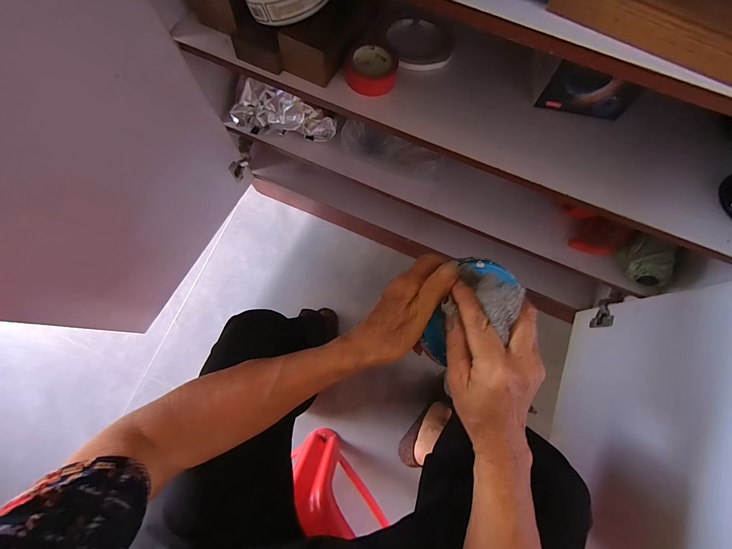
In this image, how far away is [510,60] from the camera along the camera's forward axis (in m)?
0.442

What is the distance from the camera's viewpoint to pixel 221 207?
68.5 centimetres

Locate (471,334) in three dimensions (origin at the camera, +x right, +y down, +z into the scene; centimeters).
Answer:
(8.2, 4.6, 26.4)

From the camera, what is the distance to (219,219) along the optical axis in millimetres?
699

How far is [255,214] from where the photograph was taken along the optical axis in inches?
32.90

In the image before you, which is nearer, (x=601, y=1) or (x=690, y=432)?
(x=601, y=1)

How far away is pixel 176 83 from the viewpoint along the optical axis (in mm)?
469

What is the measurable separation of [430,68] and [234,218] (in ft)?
1.876

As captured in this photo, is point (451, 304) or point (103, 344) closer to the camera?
point (451, 304)

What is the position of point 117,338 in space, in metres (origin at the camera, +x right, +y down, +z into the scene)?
(-0.563, 0.145, 0.769)

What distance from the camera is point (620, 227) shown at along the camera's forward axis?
50.9 cm

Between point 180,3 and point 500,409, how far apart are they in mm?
580

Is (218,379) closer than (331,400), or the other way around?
(218,379)

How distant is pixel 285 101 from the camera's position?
544 millimetres

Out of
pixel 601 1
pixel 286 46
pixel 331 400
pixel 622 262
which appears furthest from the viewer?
pixel 331 400

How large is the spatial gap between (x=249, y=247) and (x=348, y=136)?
401 millimetres

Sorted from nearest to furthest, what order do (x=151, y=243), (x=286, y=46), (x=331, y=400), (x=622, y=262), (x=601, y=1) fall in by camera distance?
(x=601, y=1) < (x=286, y=46) < (x=622, y=262) < (x=151, y=243) < (x=331, y=400)

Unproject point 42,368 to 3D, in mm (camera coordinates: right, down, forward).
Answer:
(-723, 210, 758)

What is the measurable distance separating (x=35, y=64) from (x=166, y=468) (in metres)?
0.380

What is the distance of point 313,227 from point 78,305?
0.462 meters

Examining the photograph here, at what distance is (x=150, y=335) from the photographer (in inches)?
30.06

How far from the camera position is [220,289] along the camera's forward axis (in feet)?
2.649

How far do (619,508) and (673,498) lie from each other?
0.074m
